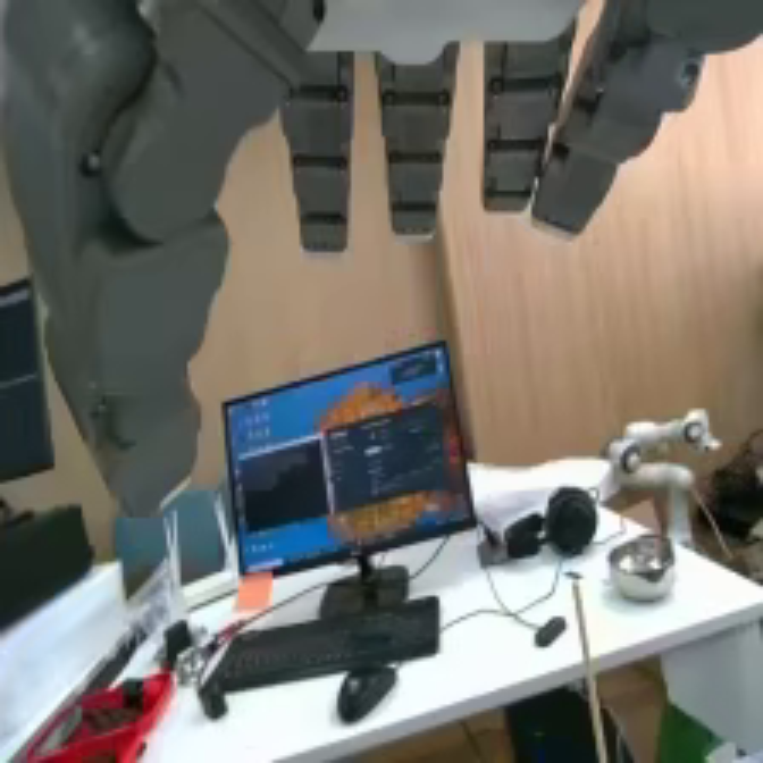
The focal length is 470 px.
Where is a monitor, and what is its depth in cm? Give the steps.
Location: (359, 461)
Endpoints: (234, 486), (463, 449)
Apparent size = √((463 - 234)² + (486 - 449)²) = 232 px
Physical size ≈ 52.7 cm
Depth = focal length × physical size / apparent size = 470 × 52.7 / 232 = 106.8 cm
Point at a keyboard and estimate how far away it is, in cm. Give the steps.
Location: (410, 631)
Endpoints: (220, 665), (438, 625)
Apparent size = √((438 - 220)² + (665 - 625)²) = 222 px
Physical size ≈ 42.9 cm
Depth = focal length × physical size / apparent size = 470 × 42.9 / 222 = 90.8 cm
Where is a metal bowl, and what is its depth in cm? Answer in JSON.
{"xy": [642, 567], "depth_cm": 78.0}
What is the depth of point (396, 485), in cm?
103.9
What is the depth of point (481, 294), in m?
2.583
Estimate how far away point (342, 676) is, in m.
0.803
